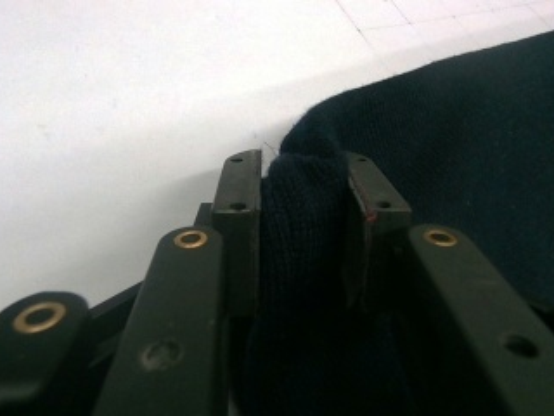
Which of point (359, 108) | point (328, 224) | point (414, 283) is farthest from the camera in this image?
point (359, 108)

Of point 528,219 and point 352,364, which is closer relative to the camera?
point 352,364

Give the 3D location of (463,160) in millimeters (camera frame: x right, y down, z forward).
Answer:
(59, -15, 119)

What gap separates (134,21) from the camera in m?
0.134

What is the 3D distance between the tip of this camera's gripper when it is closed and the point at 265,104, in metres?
0.039

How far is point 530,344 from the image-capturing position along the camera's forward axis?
0.156 ft

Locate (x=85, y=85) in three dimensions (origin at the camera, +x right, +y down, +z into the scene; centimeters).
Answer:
(-6.0, -3.8, 11.7)

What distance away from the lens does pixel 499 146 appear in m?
0.126

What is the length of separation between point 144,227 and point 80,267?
0.060 ft

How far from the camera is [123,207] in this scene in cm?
10.3

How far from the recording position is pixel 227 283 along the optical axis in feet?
0.230

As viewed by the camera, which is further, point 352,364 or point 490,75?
point 490,75

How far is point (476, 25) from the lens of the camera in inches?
7.38

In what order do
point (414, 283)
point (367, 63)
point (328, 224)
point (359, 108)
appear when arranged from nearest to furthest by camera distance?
1. point (414, 283)
2. point (328, 224)
3. point (359, 108)
4. point (367, 63)

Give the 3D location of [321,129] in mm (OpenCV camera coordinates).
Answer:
(12, -22, 104)

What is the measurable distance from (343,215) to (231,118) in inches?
2.22

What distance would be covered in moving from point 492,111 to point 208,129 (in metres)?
0.098

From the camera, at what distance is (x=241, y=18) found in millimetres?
148

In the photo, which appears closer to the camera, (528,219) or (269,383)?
(269,383)

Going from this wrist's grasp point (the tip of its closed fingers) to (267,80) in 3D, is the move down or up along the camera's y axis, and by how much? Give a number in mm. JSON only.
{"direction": "up", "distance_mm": 42}

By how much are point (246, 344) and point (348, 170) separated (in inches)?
1.86

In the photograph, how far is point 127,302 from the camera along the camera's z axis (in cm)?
6.4

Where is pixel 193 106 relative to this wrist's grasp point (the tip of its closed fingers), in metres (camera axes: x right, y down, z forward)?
(-0.032, -0.029, 0.015)

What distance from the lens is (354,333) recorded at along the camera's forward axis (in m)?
0.086

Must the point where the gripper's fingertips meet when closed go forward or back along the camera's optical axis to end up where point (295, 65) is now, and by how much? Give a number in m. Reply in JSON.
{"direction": "forward", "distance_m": 0.035}

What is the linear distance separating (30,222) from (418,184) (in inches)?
4.21

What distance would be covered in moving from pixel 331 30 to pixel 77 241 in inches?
5.02
